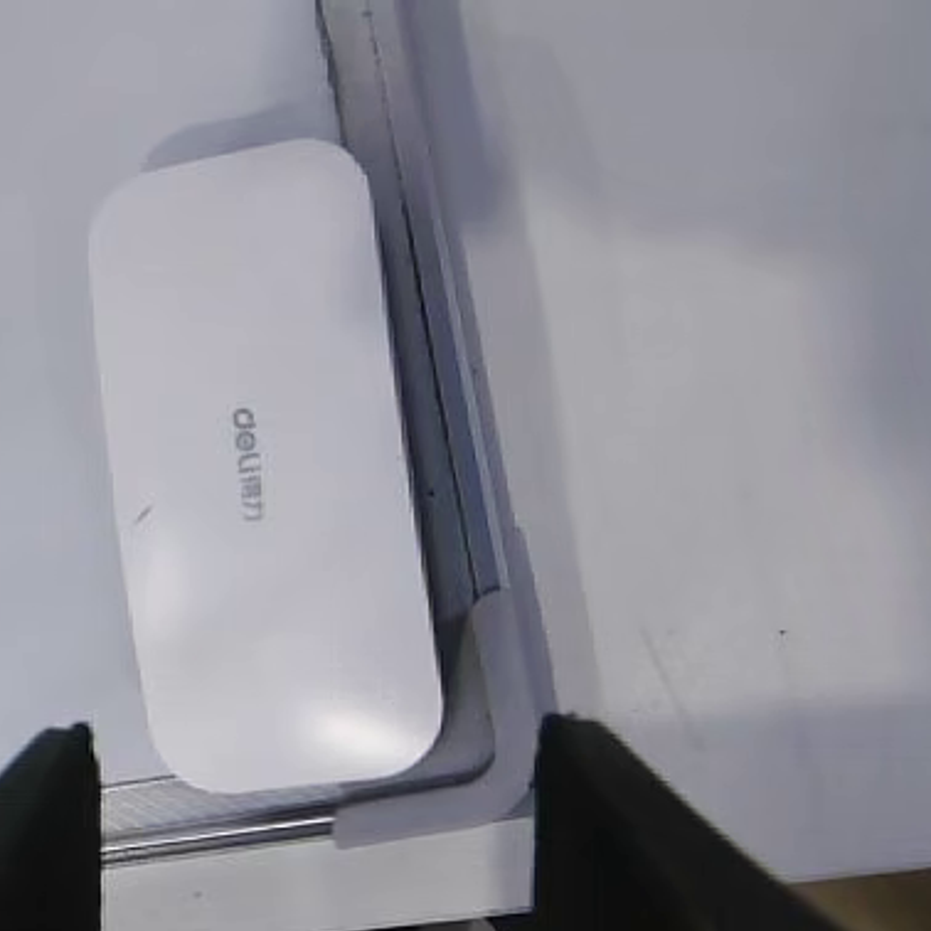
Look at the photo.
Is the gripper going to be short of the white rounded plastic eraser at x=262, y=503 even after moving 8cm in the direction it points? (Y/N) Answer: Y.
